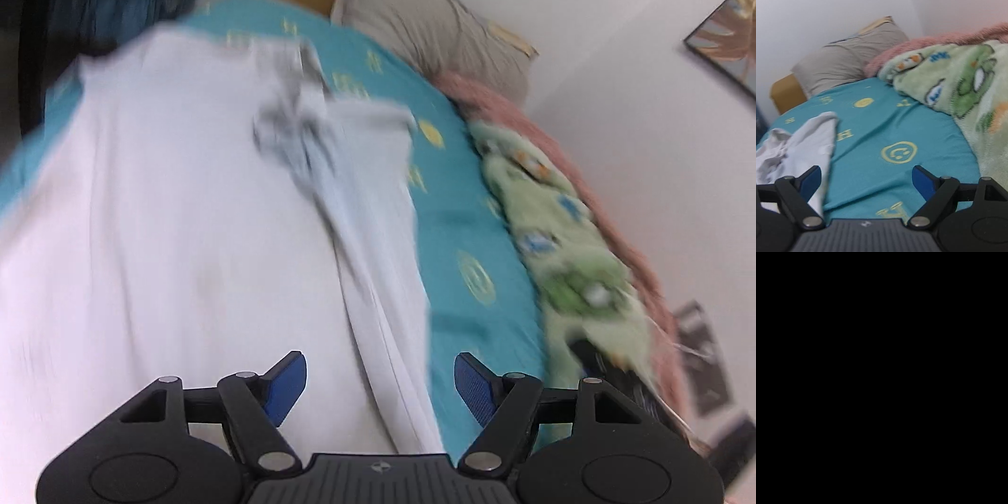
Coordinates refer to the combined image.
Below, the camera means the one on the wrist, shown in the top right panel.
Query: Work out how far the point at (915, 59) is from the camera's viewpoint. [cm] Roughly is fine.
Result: approximately 58 centimetres
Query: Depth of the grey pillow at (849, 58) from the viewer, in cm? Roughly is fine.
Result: approximately 93 centimetres
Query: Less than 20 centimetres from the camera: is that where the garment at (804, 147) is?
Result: no
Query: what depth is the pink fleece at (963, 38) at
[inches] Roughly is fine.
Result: approximately 18 inches
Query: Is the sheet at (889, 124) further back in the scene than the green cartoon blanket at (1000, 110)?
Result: yes
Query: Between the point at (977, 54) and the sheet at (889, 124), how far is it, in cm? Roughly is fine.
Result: approximately 29 centimetres
